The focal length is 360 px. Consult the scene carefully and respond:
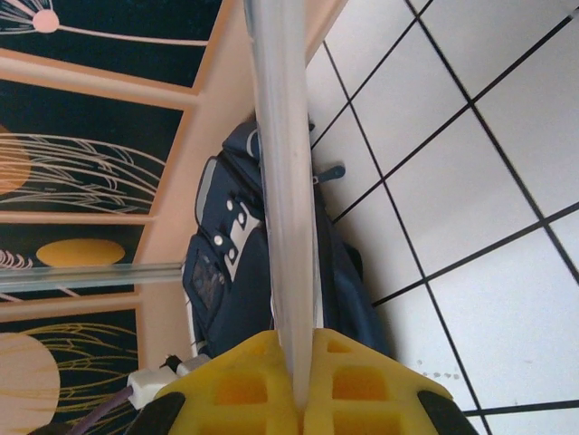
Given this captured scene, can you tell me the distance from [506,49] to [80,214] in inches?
28.26

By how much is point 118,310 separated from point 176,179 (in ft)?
1.463

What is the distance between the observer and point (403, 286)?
0.314 meters

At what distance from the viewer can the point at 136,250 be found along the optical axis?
0.874m

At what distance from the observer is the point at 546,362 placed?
0.717 ft

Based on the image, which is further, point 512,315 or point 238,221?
point 238,221

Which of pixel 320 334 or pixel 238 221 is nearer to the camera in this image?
pixel 320 334

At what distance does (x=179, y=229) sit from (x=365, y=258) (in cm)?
57.9

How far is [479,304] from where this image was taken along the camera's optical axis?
255 mm

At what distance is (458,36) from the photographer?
27.2 cm

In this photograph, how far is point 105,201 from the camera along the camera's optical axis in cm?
67.1

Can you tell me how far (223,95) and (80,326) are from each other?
0.678m

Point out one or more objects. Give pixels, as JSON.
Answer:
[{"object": "clear case", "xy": [282, 181]}]

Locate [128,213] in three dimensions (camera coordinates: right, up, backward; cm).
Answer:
(-32.6, 1.6, -72.3)

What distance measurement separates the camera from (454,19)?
0.901 feet

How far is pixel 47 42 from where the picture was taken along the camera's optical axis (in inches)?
15.21

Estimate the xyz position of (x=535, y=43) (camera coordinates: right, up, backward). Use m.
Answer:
(0.157, 0.114, -0.226)

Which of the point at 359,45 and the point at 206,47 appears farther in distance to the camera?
the point at 206,47
